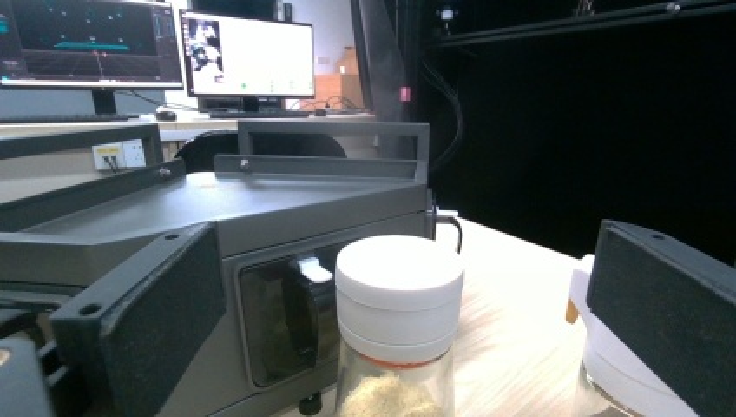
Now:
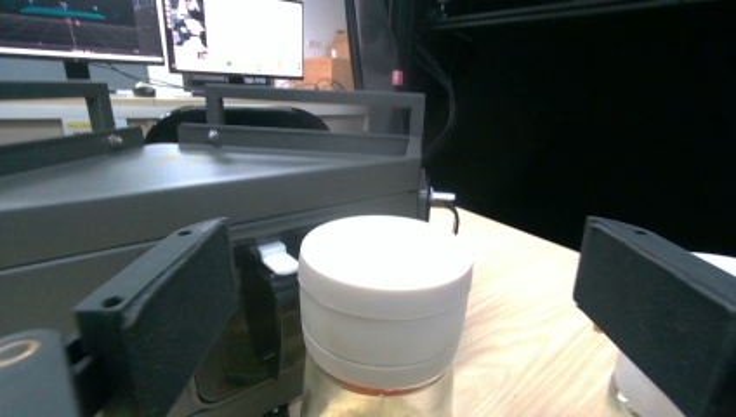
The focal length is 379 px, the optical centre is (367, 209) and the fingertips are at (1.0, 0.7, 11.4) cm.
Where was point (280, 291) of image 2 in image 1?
[316, 295]
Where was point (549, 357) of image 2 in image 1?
[545, 353]
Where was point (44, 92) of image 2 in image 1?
[108, 137]
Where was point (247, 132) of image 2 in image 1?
[274, 160]
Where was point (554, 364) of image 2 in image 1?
[550, 359]
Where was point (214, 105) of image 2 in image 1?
[245, 137]
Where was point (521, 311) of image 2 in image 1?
[520, 316]
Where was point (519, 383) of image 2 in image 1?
[519, 374]
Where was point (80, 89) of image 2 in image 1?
[137, 132]
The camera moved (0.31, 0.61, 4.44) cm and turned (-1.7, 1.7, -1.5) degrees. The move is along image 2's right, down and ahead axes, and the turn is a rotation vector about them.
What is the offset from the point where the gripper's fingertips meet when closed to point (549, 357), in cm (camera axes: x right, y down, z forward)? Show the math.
Same point in image 1: (545, 353)
Lens distortion: small
Without the rotation = (545, 353) rotated by (1.7, -1.7, 1.5) degrees = (526, 343)
Shift in x = 526 - 549 = -23 px
Pixels from centre = 526 - 367 = 159 px
Depth = (focal length × move right - pixels from centre × move ahead) / shift = (379 × 0.31 - 159 × 4.44) / (-23) = (117.49 - 705.96) / (-23) = -588.47 / (-23) = 25.6 cm
Right of the camera = (x - centre x) × depth / focal length = (549 - 367) × 25.6 / 379 = 12.3 cm
Down from the camera = (y - centre y) × depth / focal length = (357 - 209) × 25.6 / 379 = 10.0 cm
From the fingertips = (right, down, depth) - fingertips = (12.3, 10.0, 25.6) - (1.0, 0.7, 11.4) = (11.3, 9.3, 14.2) cm
Between the fingers? no
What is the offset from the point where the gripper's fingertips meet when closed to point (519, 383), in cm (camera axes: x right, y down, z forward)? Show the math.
Same point in image 1: (519, 374)
Lens distortion: small
Without the rotation = (519, 374) rotated by (1.7, -1.7, 1.5) degrees = (500, 363)
Shift in y = 363 - 383 = -20 px
Pixels from centre = 363 - 209 = 154 px
Depth = (focal length × move down - pixels from centre × move ahead) / shift = (379 × 0.61 - 154 × 4.44) / (-20) = (231.19 - 683.76) / (-20) = -452.57 / (-20) = 22.6 cm
Right of the camera ≈ 9.2 cm
Down from the camera ≈ 10.5 cm
From the fingertips = (right, down, depth) - fingertips = (9.2, 10.5, 22.6) - (1.0, 0.7, 11.4) = (8.2, 9.8, 11.2) cm
Between the fingers? no
